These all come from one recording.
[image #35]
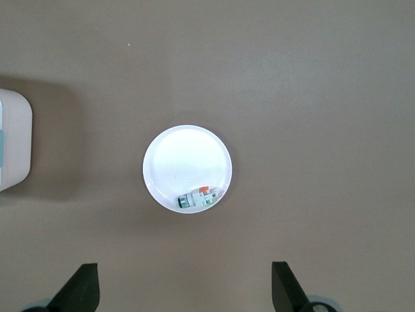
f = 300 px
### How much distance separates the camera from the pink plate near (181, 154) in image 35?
roughly 616mm

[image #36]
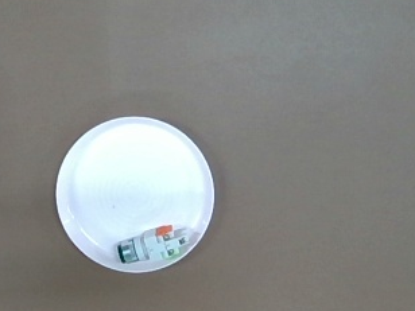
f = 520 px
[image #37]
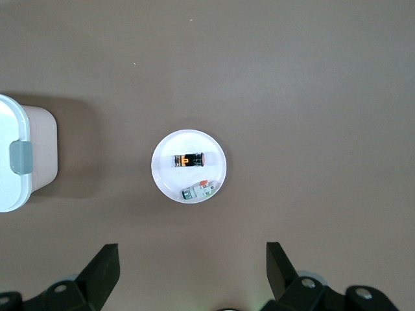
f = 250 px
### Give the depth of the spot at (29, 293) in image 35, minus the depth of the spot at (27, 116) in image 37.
181mm

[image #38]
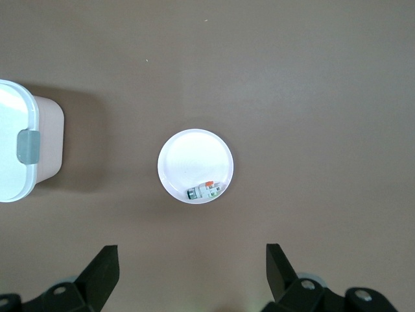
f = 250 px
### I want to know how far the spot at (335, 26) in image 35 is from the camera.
roughly 586mm

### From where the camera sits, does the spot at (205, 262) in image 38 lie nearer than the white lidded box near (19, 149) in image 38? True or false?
false

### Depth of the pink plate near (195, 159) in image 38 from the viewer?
roughly 622mm

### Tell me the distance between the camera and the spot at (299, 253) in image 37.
roughly 658mm

